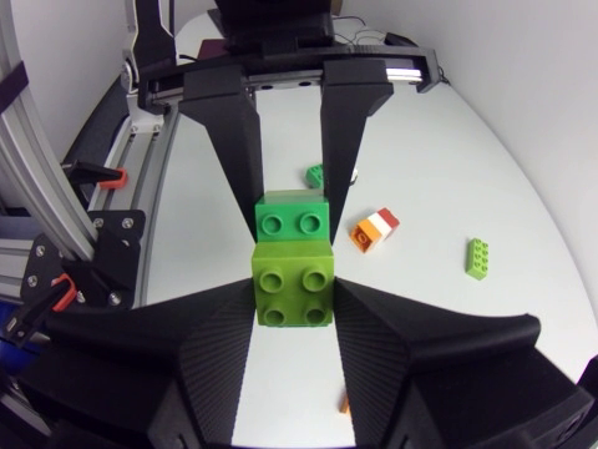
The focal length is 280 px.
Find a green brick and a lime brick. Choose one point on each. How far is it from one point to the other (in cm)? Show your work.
Green brick: pixel (290, 263), depth ≈ 10.3 cm
Lime brick: pixel (476, 247), depth ≈ 37.7 cm
Difference in the image plane ≈ 28.3 cm
Depth difference = 37.7 − 10.3 = 27.4 cm
Distance = √(difference in the image plane² + depth difference²) = √(28.3² + 27.4²) = 39.4 cm
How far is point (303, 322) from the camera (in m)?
0.11
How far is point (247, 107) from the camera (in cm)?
12.3
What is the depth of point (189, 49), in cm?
69.5
